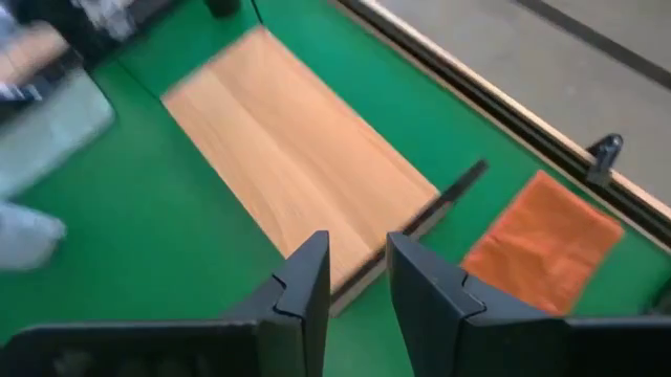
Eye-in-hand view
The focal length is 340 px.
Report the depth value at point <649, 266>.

0.4 metres from the camera.

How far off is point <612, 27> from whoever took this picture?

Estimated at 1.5 metres.

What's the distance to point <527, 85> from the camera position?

1.5 metres, roughly.

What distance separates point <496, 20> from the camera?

About 1.6 metres.

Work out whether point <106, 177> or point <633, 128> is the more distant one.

Probably point <633, 128>.

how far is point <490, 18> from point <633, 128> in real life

They're about 0.8 metres apart.

